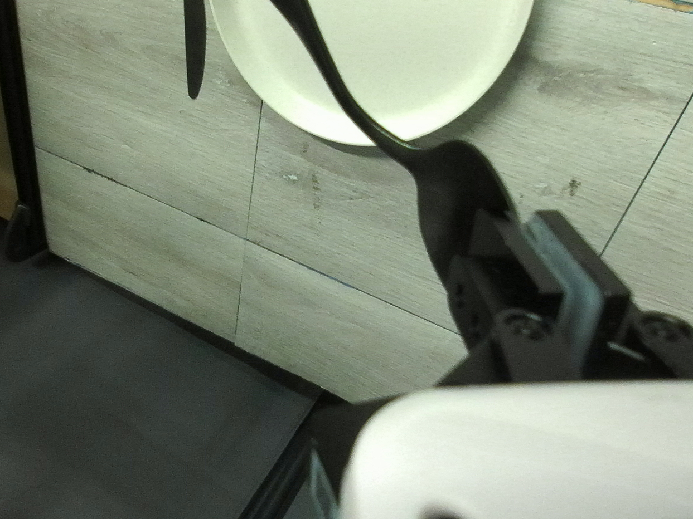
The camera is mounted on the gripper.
Measured from the camera, the spot at column 456, row 249 is 0.16m away.
Measured from the camera, the spot at column 130, row 500 is 0.63m away.
Measured from the camera, the spot at column 365, row 98 is 0.49m away.
Measured from the camera, the spot at column 346, row 210 is 0.57m away.
